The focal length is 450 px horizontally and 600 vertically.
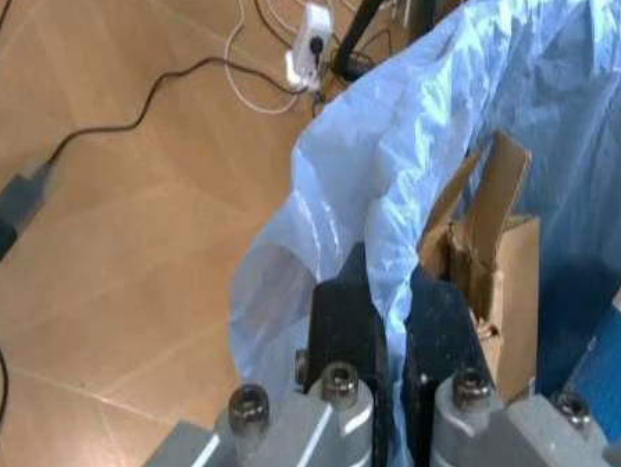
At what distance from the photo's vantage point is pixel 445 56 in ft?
0.381

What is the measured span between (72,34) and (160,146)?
0.968 feet

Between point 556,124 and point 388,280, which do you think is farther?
point 556,124

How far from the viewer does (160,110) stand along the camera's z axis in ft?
3.641

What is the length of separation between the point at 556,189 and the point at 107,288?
2.861 feet

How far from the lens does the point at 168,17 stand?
4.080 feet

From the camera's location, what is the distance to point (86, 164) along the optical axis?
988 millimetres

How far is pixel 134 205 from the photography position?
0.987m

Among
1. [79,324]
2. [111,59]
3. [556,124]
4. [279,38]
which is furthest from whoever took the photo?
[279,38]

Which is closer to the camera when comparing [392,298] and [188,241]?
[392,298]

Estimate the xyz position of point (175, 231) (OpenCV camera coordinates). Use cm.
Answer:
(-28.8, -0.2, 99.3)

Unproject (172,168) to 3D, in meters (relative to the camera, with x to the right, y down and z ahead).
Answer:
(-0.310, -0.108, 1.054)

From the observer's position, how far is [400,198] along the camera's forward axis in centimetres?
10.7

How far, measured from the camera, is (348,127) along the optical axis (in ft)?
0.442

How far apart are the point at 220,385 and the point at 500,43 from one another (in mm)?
844

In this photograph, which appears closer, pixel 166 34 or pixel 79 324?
pixel 79 324

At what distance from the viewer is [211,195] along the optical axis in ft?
3.488

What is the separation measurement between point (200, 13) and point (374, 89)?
1267 mm

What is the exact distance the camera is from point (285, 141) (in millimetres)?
1205

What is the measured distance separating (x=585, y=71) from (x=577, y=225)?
0.222ft

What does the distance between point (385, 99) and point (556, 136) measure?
0.257ft

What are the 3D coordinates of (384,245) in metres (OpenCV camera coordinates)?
(0.017, 0.002, 0.104)

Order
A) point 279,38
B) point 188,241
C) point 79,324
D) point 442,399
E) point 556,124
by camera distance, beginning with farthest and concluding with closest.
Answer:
1. point 279,38
2. point 188,241
3. point 79,324
4. point 556,124
5. point 442,399
